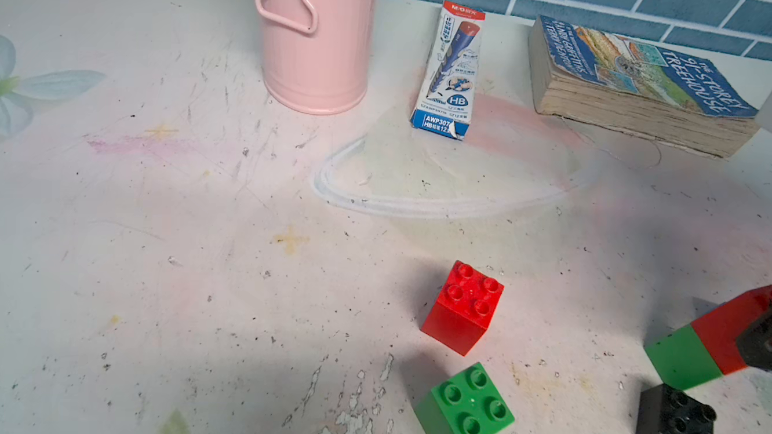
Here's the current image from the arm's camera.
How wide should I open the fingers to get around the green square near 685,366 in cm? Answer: 3.3 cm
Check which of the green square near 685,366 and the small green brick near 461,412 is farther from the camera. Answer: The green square
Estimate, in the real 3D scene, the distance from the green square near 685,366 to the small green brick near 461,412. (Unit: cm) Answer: 15.8 cm
